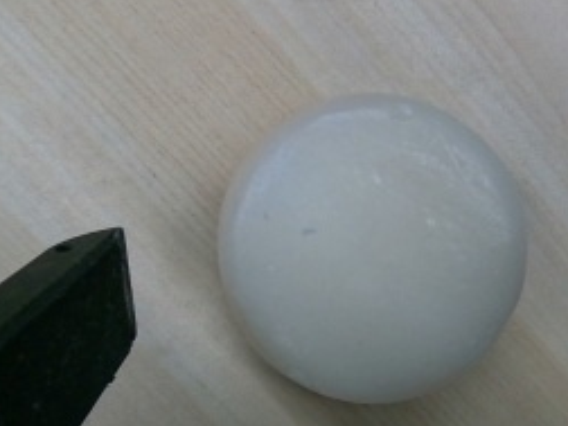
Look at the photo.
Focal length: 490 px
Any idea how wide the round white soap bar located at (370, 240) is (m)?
My estimate is 0.063 m.
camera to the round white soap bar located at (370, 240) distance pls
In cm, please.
9.6 cm.
